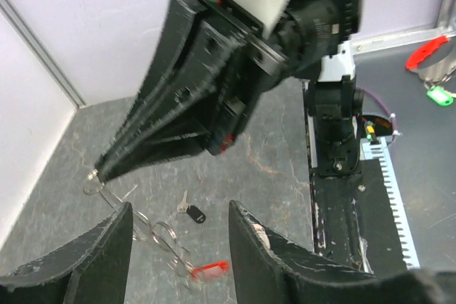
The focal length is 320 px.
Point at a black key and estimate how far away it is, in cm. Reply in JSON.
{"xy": [194, 212], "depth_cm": 61.1}
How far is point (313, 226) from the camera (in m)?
0.520
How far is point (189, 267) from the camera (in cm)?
54.8
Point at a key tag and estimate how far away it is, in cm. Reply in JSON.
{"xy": [438, 94], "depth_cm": 57.8}
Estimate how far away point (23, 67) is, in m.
0.890
